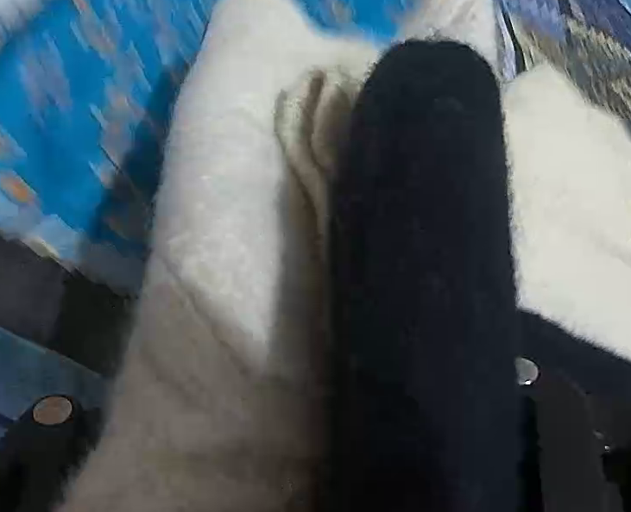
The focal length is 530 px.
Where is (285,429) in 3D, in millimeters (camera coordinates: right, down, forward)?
(-6, 33, 97)

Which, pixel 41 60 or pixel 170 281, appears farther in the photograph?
pixel 41 60

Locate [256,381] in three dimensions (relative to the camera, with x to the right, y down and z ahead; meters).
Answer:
(-0.011, 0.024, 0.101)

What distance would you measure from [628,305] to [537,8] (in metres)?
0.291

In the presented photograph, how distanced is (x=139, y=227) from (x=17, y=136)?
0.058m

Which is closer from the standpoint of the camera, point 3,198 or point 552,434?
point 552,434

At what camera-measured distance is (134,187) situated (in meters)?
0.175

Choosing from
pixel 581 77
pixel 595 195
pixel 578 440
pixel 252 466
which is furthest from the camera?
pixel 581 77

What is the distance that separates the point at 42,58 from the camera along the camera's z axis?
0.591 ft

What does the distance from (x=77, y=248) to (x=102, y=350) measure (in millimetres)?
34

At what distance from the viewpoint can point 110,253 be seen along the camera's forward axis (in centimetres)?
16.8

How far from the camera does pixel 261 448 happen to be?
9.5 cm

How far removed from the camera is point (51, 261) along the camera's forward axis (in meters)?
0.161

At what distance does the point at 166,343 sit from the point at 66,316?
3.00 inches

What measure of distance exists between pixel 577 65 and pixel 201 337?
0.352m

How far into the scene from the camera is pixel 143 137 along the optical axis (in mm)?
182

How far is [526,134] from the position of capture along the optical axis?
0.722 feet

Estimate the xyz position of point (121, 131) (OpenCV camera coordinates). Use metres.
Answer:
(-0.071, -0.042, 0.180)

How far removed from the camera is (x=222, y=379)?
100 millimetres

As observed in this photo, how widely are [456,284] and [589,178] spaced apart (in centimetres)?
18.8

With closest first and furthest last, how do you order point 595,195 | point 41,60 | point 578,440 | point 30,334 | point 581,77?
point 578,440
point 30,334
point 41,60
point 595,195
point 581,77

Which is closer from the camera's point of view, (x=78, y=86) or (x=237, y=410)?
(x=237, y=410)

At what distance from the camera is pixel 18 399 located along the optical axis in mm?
147
